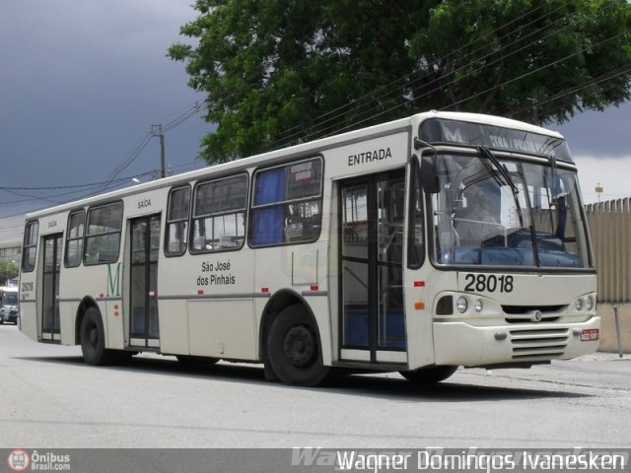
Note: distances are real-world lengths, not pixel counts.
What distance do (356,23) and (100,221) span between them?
11592 millimetres

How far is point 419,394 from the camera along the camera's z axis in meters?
11.6

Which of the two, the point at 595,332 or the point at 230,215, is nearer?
the point at 595,332

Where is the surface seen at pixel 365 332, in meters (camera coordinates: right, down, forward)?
(0.58, 1.12, 11.30)

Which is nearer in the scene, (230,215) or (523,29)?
(230,215)

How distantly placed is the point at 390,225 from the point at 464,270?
1.15 meters

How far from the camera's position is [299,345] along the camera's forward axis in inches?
486

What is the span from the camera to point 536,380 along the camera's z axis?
46.1 feet

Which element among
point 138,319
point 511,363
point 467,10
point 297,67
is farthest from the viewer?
point 297,67

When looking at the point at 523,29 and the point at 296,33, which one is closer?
the point at 523,29

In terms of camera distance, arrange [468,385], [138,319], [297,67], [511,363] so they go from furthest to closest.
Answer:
[297,67] > [138,319] > [468,385] > [511,363]

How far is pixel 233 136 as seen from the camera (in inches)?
1109

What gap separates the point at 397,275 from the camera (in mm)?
10906

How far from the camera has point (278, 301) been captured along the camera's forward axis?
42.1 feet

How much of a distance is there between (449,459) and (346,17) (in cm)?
2134

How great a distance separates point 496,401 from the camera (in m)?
10.5

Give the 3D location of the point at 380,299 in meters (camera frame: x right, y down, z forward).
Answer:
(0.74, 0.72, 11.15)

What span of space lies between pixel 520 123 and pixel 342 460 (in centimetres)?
602

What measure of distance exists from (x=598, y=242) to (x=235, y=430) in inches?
526

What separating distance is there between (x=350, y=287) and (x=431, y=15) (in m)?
13.1

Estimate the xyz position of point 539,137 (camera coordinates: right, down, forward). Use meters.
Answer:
(2.66, -1.18, 11.57)

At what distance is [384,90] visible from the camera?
25.7 m

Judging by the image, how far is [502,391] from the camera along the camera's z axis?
11992 mm
